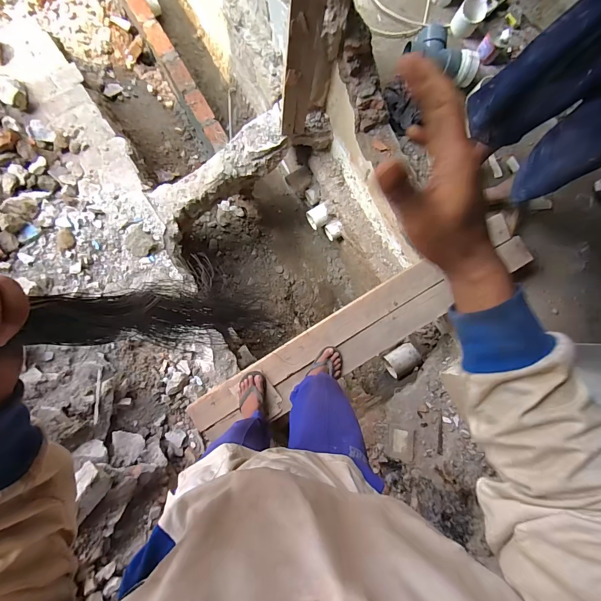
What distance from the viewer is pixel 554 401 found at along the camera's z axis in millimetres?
268

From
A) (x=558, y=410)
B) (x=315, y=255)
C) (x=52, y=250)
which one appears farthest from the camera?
(x=315, y=255)

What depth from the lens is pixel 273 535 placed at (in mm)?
322

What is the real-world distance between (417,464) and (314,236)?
4.559ft

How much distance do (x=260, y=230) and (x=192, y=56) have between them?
132.6cm

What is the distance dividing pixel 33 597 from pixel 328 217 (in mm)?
1817

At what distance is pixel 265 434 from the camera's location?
955mm

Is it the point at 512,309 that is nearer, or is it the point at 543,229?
the point at 512,309

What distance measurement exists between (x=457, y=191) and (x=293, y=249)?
6.417 feet

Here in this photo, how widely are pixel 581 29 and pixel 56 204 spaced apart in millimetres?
1817

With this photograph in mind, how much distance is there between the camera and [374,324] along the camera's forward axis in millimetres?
1383

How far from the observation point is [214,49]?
7.042ft

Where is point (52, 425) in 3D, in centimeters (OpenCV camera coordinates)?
(-77.2, 38.8, 104.6)

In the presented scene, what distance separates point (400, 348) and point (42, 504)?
176.2 cm

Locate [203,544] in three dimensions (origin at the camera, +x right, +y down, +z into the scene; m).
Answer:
(-0.086, 0.217, 0.299)

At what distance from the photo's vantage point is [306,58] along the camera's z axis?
117.5 cm

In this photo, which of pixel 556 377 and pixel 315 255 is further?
pixel 315 255

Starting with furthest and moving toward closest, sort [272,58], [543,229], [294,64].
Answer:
[272,58], [543,229], [294,64]

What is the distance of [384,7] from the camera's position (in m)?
1.563

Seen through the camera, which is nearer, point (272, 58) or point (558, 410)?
point (558, 410)

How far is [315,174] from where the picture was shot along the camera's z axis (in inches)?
72.22

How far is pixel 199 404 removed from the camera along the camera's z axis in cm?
132.4

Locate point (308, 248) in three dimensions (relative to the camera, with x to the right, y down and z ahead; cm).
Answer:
(5.3, -33.6, 216.9)
